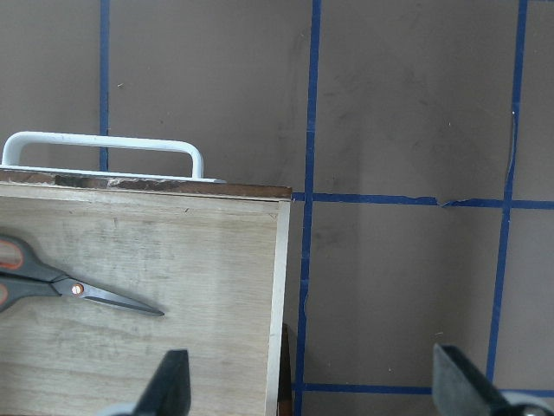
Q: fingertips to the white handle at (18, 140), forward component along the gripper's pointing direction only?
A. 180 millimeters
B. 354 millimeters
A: A. 180 millimeters
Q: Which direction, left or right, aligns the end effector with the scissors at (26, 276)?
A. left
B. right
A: A. left
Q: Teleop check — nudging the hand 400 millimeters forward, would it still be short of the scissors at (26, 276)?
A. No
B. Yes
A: A. No
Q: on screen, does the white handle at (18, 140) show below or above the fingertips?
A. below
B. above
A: B. above
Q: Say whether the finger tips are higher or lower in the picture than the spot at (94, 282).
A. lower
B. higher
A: A. lower
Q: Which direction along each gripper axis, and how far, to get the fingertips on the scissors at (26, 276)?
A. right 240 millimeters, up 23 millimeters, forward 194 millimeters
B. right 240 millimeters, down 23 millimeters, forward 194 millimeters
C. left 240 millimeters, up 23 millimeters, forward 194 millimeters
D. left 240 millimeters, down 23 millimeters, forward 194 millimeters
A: D. left 240 millimeters, down 23 millimeters, forward 194 millimeters
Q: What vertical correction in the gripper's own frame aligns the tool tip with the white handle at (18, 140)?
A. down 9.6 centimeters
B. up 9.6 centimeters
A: B. up 9.6 centimeters
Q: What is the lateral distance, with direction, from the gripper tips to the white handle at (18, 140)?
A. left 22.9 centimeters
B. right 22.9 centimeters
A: A. left 22.9 centimeters
